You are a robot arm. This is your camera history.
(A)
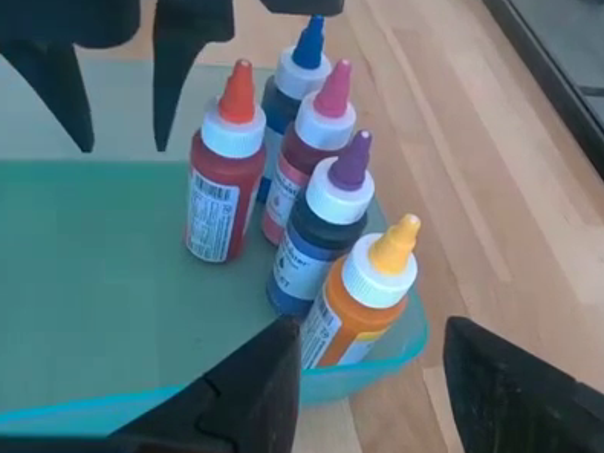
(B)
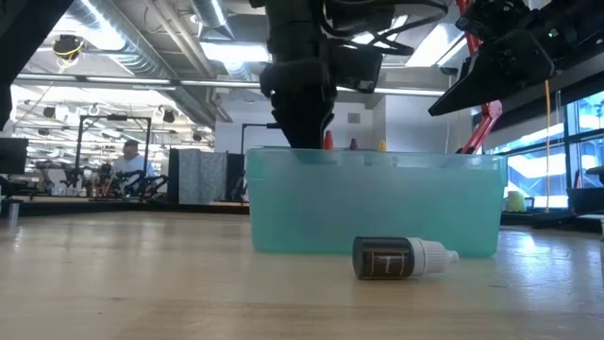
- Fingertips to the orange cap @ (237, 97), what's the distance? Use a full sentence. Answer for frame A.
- From the fingertips, the distance to the orange cap @ (237, 97) comes to 13.9 cm.
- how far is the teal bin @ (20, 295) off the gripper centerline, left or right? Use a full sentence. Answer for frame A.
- The left/right displacement of the teal bin @ (20, 295) relative to the tool tip is 16.1 cm to the left.
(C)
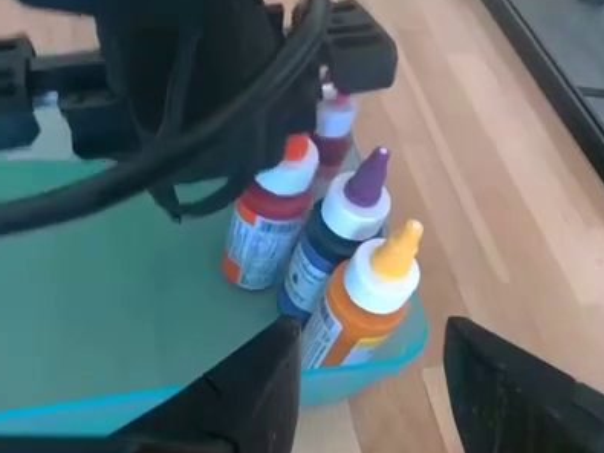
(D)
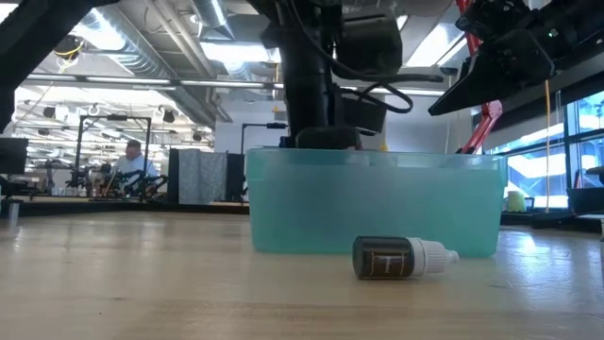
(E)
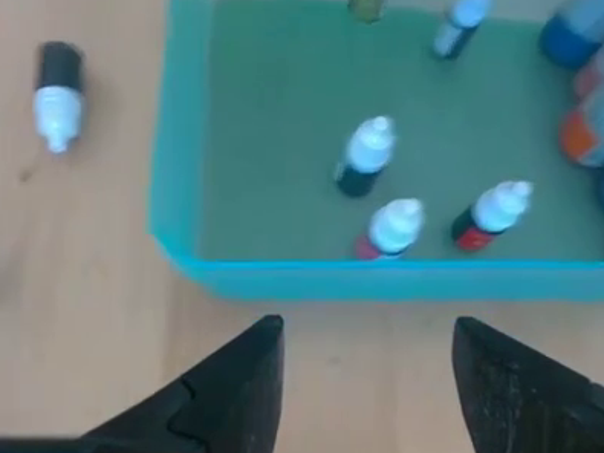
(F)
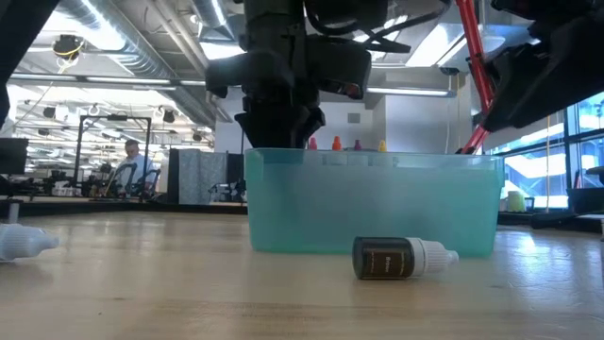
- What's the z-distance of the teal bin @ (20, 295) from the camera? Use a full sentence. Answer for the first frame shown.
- From the lens, the teal bin @ (20, 295) is about 24.4 cm away.
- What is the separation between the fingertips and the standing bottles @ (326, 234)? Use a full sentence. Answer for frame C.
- The standing bottles @ (326, 234) lies roughly 11.5 cm from the fingertips.
